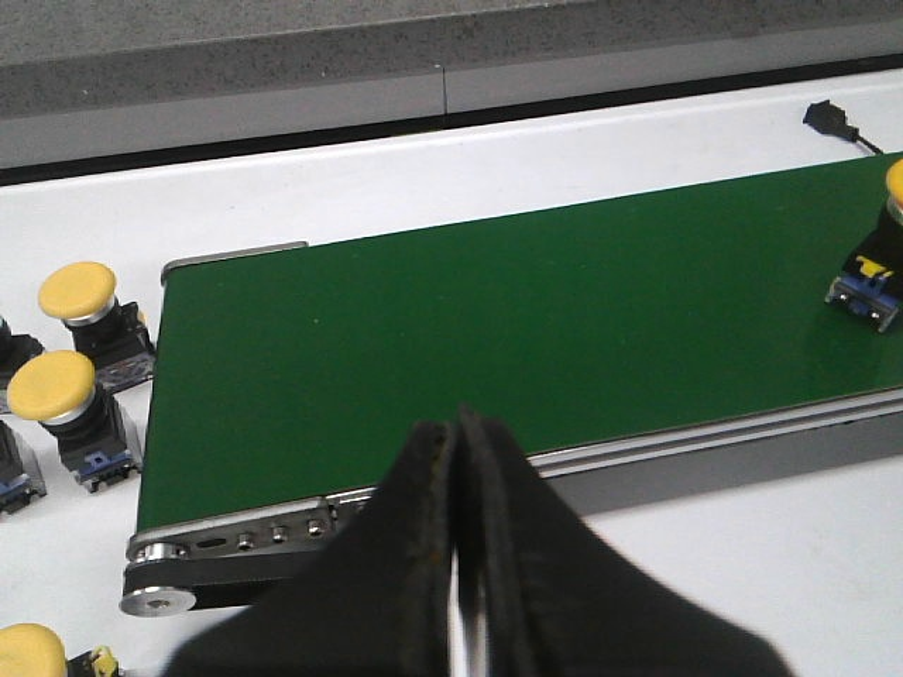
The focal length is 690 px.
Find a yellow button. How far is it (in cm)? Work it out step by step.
Position in the image: (51, 384)
Opposite edges: (9, 385), (93, 385)
Size in the image = 93 − 9 = 84 px
Physical size ≈ 3.8 cm
Distance = focal length × physical size / size in the image = 690 × 3.8 / 84 = 31.2 cm
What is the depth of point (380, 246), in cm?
38.1
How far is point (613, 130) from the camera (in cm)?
55.5
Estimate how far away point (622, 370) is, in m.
0.32
